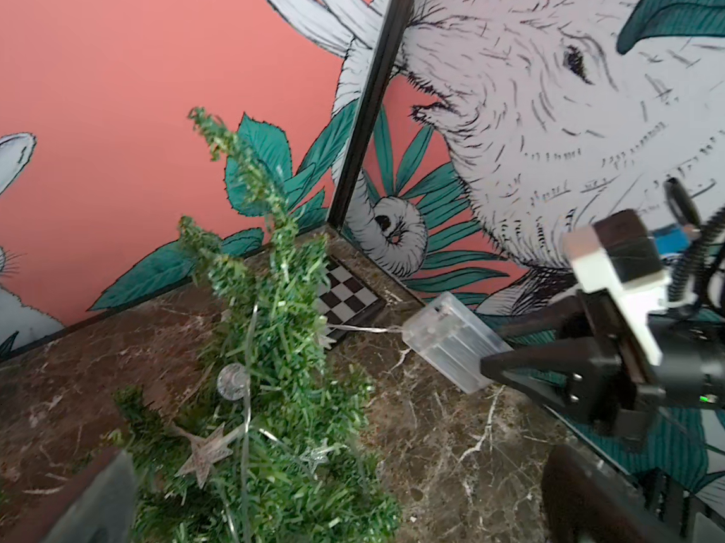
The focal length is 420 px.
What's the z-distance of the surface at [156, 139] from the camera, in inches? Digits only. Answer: 22
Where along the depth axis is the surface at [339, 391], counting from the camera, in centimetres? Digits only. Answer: 26
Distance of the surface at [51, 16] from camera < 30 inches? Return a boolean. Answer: True
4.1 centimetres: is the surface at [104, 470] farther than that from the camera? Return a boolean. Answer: True
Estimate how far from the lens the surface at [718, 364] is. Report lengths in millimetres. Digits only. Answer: 296
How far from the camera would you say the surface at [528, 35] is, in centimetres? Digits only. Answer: 64
